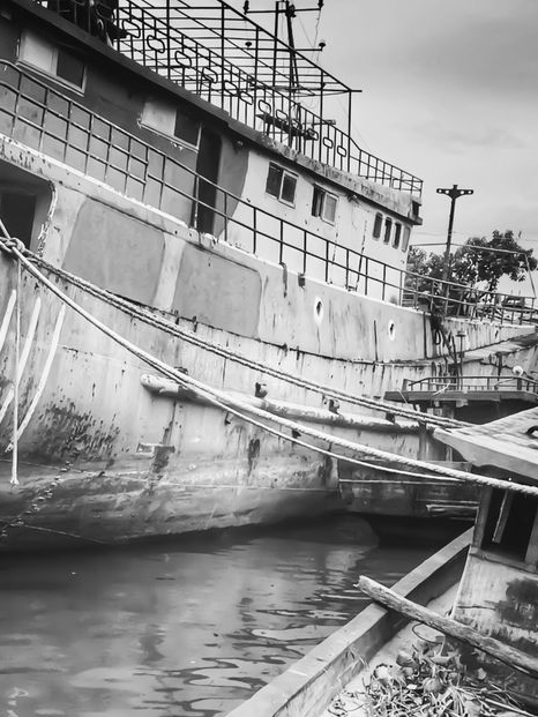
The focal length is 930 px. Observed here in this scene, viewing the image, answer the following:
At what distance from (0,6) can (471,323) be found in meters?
14.1

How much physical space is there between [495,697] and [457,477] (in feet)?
5.01

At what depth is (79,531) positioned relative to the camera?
11.5m

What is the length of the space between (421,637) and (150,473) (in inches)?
209

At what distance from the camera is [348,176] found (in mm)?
18967

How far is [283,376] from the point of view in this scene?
8435 mm

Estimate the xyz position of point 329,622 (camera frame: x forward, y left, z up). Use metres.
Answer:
(9.79, -0.65, -2.81)

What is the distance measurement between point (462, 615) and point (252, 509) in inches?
319

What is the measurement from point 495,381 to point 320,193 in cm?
525

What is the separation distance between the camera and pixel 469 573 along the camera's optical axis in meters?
6.98

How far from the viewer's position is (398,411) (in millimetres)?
7524

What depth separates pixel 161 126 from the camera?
14107 mm

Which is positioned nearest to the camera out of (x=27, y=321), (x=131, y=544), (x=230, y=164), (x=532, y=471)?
(x=532, y=471)

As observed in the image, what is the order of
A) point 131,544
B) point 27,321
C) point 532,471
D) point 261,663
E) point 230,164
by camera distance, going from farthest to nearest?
point 230,164 > point 131,544 > point 27,321 > point 261,663 > point 532,471

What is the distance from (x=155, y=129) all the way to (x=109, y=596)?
7.23 meters

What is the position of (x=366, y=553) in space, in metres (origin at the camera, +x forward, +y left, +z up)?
(14.89, -1.55, -3.12)

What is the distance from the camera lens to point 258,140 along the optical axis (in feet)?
52.3

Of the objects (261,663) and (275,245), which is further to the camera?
(275,245)

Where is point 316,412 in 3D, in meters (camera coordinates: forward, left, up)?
(14.73, -0.73, -0.87)

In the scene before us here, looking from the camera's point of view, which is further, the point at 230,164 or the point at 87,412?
the point at 230,164

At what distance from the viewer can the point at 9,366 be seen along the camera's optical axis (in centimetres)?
963

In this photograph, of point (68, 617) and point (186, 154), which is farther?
point (186, 154)

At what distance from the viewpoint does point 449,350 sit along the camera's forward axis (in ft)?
70.4
